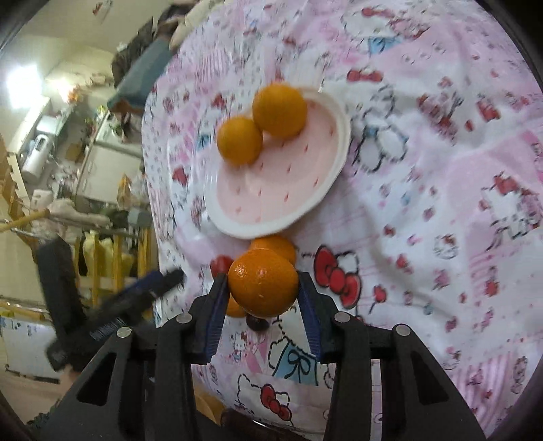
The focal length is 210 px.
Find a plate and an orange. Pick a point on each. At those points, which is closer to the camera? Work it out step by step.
Plate: pixel (253, 201), depth ≈ 24.6 cm
Orange: pixel (263, 281), depth ≈ 10.5 cm
Compare the depths: 10.5 < 24.6
Answer: orange
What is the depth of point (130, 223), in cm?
177.2
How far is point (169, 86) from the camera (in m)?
0.421
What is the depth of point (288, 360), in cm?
16.5
